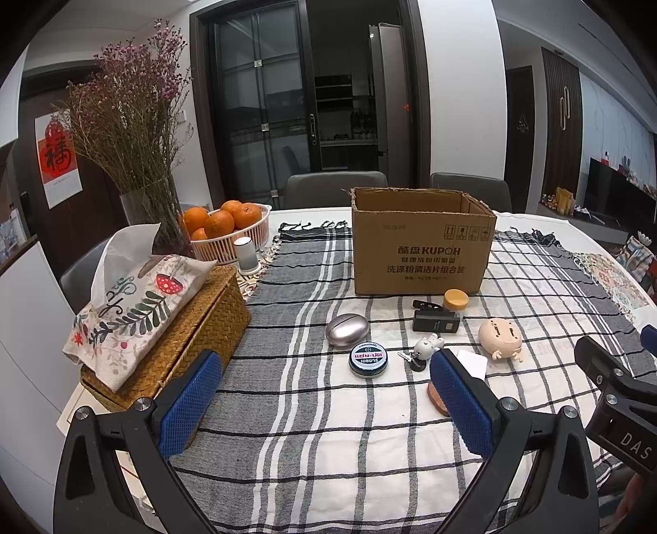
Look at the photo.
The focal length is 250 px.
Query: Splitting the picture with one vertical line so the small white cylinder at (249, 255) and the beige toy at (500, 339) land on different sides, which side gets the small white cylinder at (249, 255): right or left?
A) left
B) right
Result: A
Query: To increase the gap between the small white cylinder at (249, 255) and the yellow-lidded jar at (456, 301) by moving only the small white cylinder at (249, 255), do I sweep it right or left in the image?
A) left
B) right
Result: A
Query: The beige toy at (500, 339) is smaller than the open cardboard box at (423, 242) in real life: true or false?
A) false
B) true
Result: B
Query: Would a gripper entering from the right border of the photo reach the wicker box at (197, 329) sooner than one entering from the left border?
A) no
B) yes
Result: A
